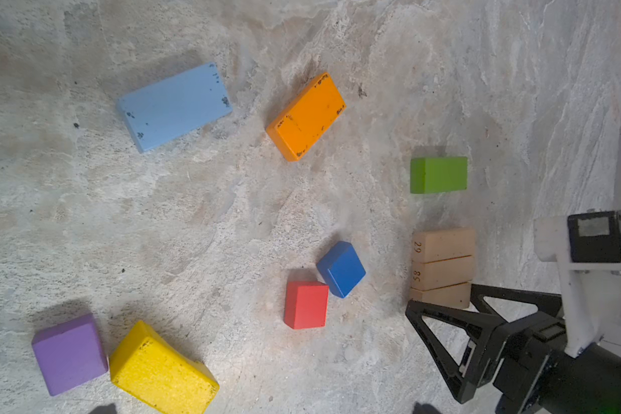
To bring the camera into contact with one of the green brick seen at (440, 175) or the yellow brick seen at (165, 380), which needs less travel? The yellow brick
A box must be placed so both the blue wooden cube seen at (165, 110) and the green brick seen at (440, 175) are to its right in the image. Which one should it sit just beside, the blue wooden cube seen at (165, 110) or the green brick seen at (440, 175)? The blue wooden cube
If a ripple spread out evenly in all directions from the camera, which object would it pass second, the green brick seen at (440, 175) or the yellow brick seen at (165, 380)? The green brick
If the image were rotated by 180 degrees, would the yellow brick seen at (165, 380) lie to the right or left of the green brick seen at (440, 175)? Right
